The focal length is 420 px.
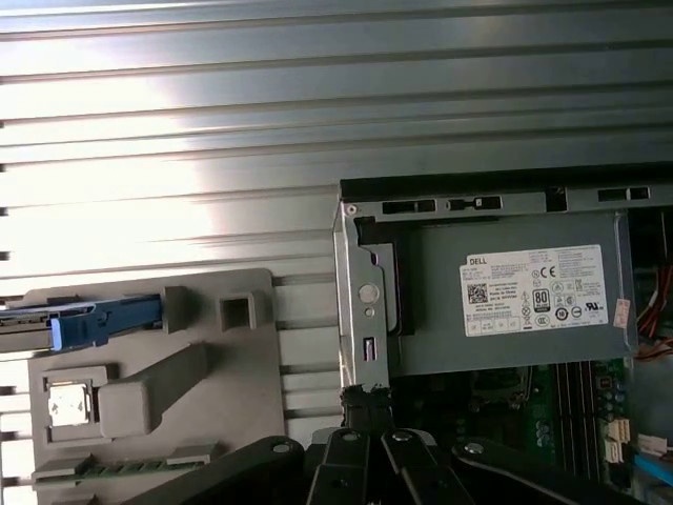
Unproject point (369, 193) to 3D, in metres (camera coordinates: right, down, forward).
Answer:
(0.016, -0.032, 0.206)

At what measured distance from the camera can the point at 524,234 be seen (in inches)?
8.63

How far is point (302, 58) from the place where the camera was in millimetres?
379

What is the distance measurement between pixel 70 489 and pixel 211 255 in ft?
0.763

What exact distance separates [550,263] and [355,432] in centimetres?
15.5

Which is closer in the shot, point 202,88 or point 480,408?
point 480,408

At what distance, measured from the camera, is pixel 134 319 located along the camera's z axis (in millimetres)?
284

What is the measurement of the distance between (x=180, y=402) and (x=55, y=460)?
11.4 cm

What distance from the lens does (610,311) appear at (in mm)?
219

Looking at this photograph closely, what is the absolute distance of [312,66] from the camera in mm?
379

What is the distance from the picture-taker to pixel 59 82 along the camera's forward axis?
0.374m

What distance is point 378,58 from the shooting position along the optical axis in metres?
0.380

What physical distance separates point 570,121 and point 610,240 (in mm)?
212

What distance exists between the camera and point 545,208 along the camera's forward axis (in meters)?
0.211

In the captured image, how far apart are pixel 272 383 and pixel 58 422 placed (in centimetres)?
18.0

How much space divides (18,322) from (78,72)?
26.5 centimetres

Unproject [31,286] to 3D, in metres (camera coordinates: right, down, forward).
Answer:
(-0.273, 0.026, 0.368)

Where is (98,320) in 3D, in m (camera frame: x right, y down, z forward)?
(-0.136, 0.036, 0.236)

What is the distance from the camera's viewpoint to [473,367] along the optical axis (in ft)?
0.711
